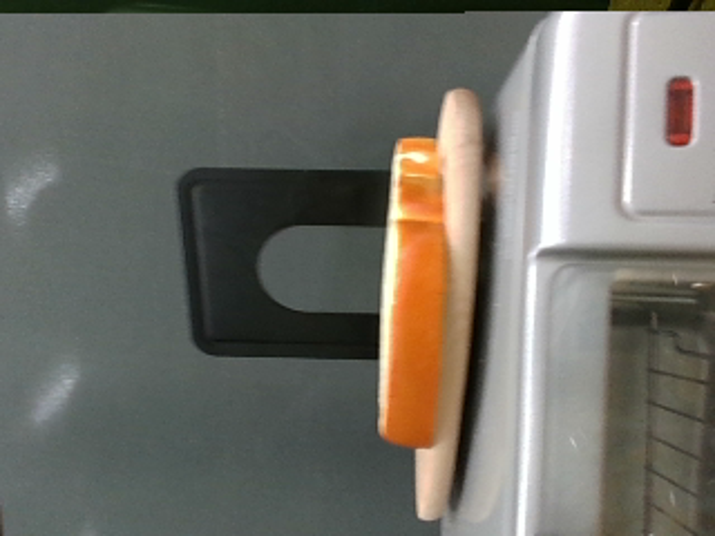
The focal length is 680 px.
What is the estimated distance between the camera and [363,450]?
54.2cm

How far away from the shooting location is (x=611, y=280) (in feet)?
0.648

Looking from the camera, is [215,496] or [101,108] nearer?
[101,108]

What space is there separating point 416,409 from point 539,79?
0.125 meters

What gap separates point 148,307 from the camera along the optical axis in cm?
51.7

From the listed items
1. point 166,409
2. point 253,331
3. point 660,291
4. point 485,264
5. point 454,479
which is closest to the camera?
point 660,291

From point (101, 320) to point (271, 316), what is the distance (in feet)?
0.615

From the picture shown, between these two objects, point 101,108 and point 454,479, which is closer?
point 454,479

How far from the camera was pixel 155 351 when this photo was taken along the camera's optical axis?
525 millimetres

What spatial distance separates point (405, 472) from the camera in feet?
1.791

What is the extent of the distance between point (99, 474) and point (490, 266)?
1.388 ft

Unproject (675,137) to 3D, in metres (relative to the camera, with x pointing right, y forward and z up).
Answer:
(0.086, 0.193, 0.036)

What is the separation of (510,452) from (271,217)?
8.25 inches

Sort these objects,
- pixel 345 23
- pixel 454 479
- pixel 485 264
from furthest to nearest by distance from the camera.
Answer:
pixel 345 23
pixel 454 479
pixel 485 264

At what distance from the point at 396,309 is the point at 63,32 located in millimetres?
365

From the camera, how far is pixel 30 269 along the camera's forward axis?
510 millimetres

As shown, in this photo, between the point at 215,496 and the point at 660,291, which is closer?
the point at 660,291

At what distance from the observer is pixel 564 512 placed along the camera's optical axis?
19.7 cm

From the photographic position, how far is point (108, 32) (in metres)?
0.475

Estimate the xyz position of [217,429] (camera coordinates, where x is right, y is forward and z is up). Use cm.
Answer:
(-11.9, 53.9, -12.8)

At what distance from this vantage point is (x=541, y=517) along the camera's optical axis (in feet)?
0.650

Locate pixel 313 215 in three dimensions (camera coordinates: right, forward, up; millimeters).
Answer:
(-30, 373, 28)

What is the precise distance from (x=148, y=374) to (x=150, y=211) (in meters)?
0.127
